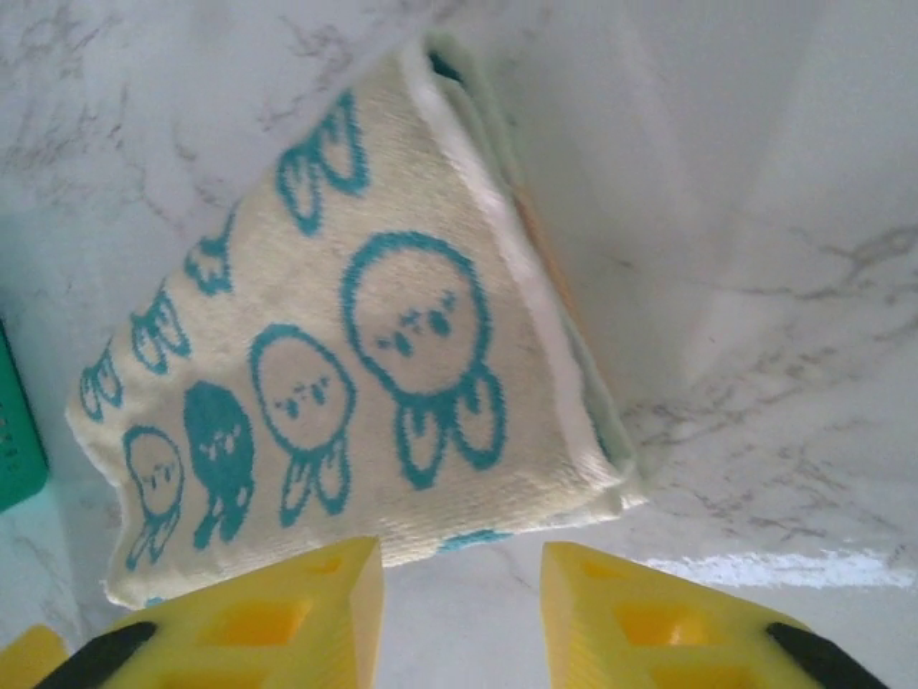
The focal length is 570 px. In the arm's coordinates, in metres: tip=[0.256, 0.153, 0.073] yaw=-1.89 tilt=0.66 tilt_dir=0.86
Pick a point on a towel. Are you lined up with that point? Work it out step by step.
Towel: pixel (362, 359)
Going straight down, the gripper lands at: (560, 491)
Offset right in the image ≈ -0.068 m
Offset up in the image ≈ 0.020 m
Image right, in the arm's axes = (cos(yaw), sin(yaw)) = (cos(-1.89), sin(-1.89)) = (-0.314, -0.949)
Image up, in the arm's axes = (-sin(yaw), cos(yaw)) = (0.949, -0.314)
Move = offset right * image right + offset up * image up = -0.068 * (-0.314, -0.949) + 0.020 * (0.949, -0.314) = (0.040, 0.058) m
Goal = tip + move = (0.256, 0.153) + (0.040, 0.058) = (0.296, 0.211) m
Length of the move = sqrt(0.040^2 + 0.058^2) = 0.070 m
Lined up (within 0.02 m)? 0.070 >= 0.02, so no
